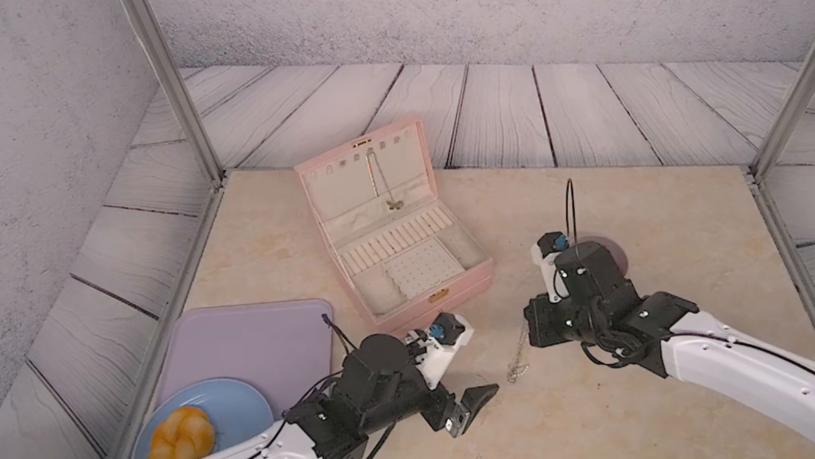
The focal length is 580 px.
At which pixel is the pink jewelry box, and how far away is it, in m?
(396, 250), 1.018 m
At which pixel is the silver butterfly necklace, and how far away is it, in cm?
(371, 155), 97.8 cm
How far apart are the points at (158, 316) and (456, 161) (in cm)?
65.7
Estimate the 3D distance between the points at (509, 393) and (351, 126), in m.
0.611
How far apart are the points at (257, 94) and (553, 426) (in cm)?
80.9
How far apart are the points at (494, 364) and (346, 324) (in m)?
0.264
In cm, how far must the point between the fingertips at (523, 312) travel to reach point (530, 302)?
10.8
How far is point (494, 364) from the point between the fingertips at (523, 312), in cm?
13.8
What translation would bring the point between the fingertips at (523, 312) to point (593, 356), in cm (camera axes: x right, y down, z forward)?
7.7, 3.6, -12.0
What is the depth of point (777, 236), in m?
1.150
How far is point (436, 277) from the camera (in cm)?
97.0
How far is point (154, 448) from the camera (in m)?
0.829
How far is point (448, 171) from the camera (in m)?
1.265
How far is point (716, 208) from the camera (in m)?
1.177
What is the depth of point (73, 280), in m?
0.818
